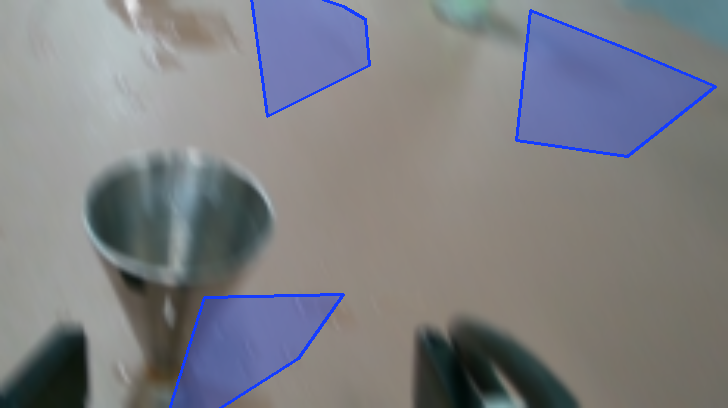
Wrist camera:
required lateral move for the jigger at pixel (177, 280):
Left
